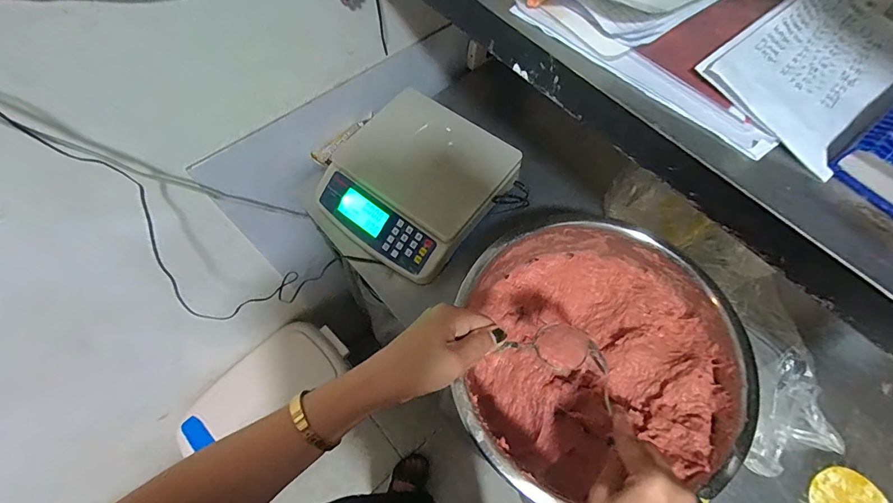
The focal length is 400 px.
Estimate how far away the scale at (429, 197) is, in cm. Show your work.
Opposite edges: (465, 118), (347, 257)
Actual size ~ 25.8 cm
Apparent size = sqrt((465 - 347)**2 + (257 - 118)**2) = 182 px
Depth = focal length * actual size / apparent size = 400 * 25.8 / 182 = 56.7 cm
